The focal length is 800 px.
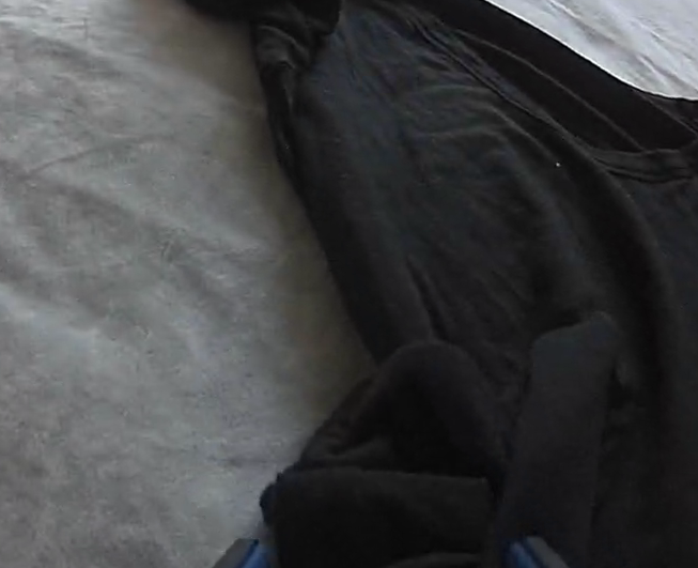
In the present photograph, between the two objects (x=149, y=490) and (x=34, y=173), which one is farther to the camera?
(x=34, y=173)

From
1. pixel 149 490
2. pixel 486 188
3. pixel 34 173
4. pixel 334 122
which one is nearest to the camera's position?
pixel 149 490

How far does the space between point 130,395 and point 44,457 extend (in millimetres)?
28

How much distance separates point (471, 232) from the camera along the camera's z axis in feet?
0.884

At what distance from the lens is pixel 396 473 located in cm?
16.9

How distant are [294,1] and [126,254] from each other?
0.129 meters

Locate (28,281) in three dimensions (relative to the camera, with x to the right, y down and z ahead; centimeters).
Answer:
(-8.2, -0.2, 19.4)

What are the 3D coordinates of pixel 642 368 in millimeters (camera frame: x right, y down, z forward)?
(102, 28, 263)

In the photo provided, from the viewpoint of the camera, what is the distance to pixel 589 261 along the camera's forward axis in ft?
0.932

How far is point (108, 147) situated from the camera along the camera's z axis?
9.15 inches

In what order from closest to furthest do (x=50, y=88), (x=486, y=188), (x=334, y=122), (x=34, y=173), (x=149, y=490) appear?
(x=149, y=490)
(x=34, y=173)
(x=50, y=88)
(x=334, y=122)
(x=486, y=188)

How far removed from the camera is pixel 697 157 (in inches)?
14.98

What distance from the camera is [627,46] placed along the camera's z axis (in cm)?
45.5

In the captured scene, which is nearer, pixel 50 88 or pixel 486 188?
pixel 50 88

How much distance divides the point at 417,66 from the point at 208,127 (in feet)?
0.359

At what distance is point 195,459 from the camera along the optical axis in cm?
18.2

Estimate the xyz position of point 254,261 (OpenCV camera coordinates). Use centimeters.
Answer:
(-2.7, -0.7, 22.9)

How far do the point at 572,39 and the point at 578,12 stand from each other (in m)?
0.044

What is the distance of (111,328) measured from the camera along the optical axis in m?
0.196

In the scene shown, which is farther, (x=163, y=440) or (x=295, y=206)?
(x=295, y=206)

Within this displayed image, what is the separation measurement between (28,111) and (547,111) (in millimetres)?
222

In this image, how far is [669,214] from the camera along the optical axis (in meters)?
0.340

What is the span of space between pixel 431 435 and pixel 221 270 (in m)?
0.079
